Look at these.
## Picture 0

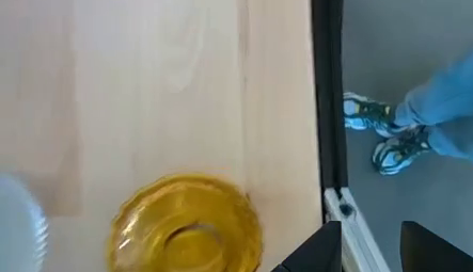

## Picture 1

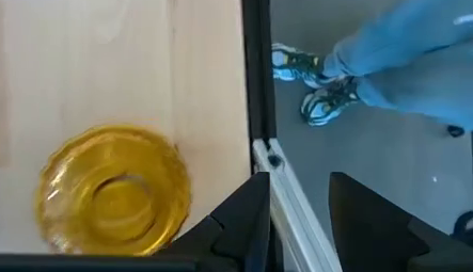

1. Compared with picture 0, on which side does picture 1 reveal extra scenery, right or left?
Right.
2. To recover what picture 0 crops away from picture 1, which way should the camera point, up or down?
Down.
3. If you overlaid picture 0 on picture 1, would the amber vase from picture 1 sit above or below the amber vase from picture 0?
Above.
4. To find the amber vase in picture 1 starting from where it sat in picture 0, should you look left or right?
Left.
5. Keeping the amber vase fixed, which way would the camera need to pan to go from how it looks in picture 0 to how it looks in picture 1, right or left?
Right.
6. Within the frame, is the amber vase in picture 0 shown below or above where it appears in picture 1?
Below.
